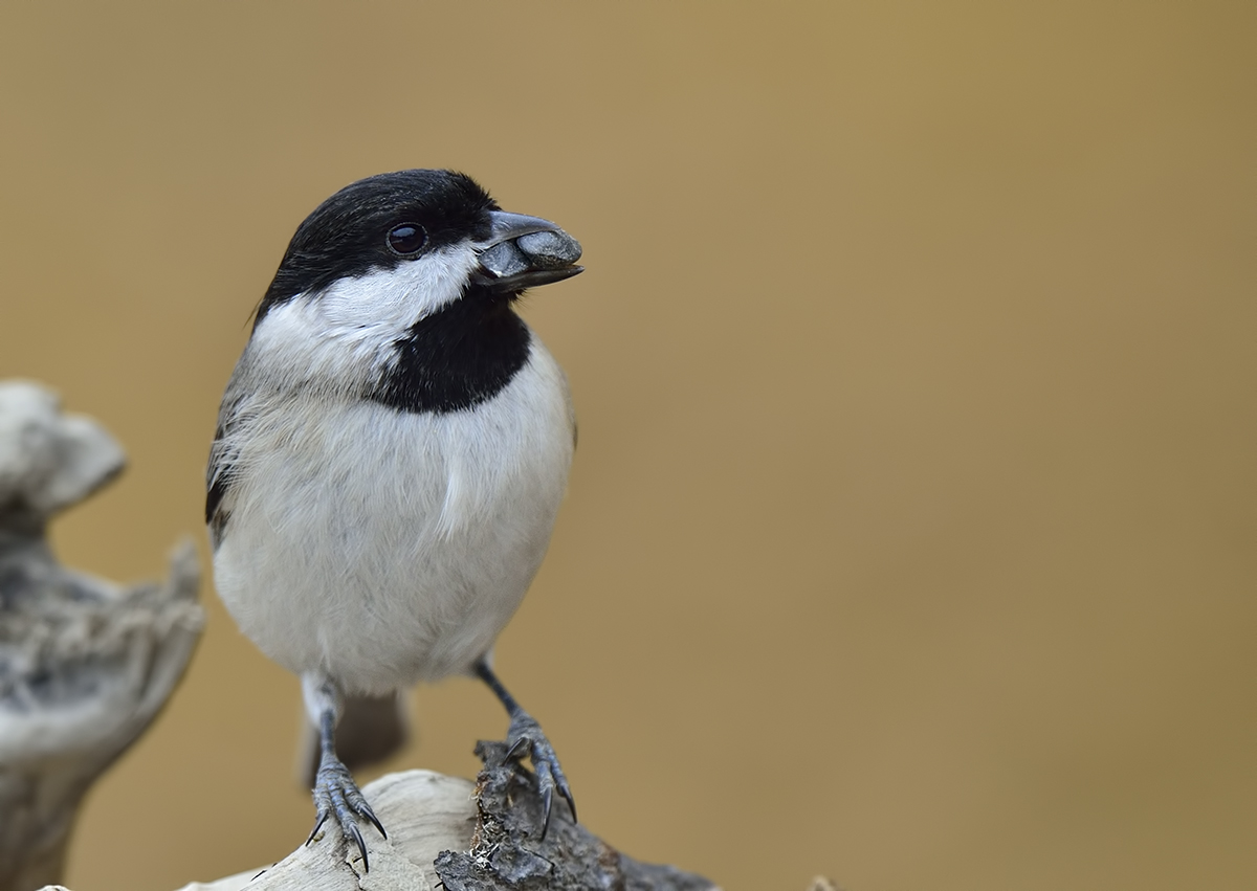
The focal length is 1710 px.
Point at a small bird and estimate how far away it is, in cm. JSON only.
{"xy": [391, 457], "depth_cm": 22.4}
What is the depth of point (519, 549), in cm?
23.6
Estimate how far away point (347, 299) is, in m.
0.223
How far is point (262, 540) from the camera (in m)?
0.234
